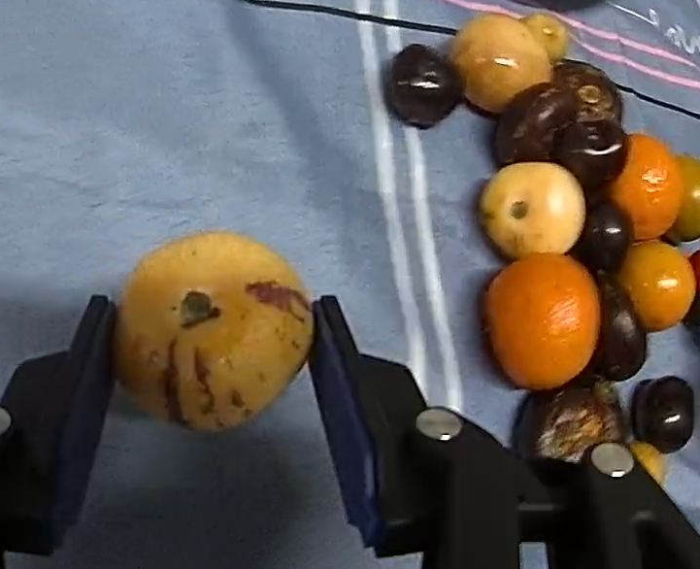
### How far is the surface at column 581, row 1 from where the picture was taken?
Its depth is about 30.2 centimetres.

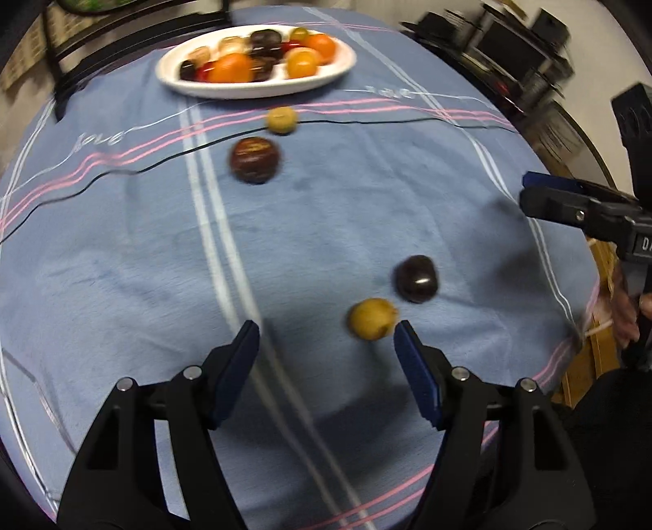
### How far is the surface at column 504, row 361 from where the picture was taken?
Its depth is about 15.4 centimetres.

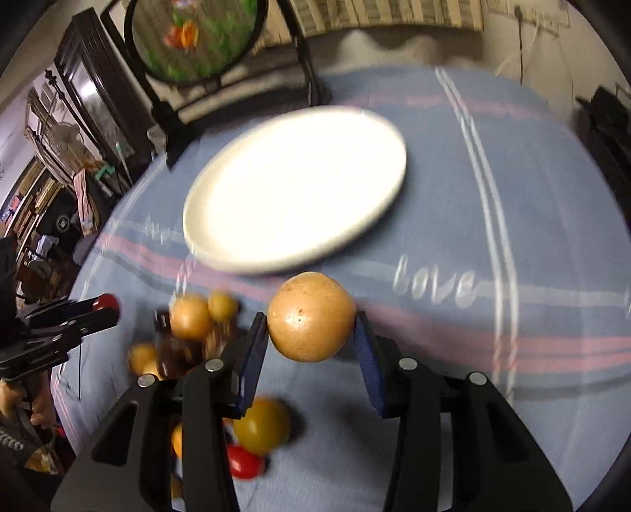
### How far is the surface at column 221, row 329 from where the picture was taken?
Its depth is about 17.6 centimetres.

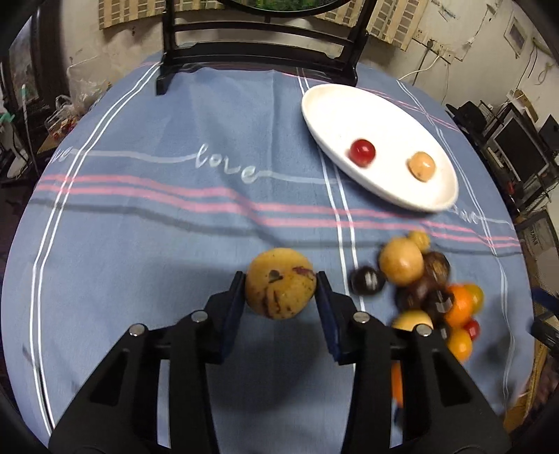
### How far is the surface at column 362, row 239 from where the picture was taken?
Its depth is about 19.3 centimetres.

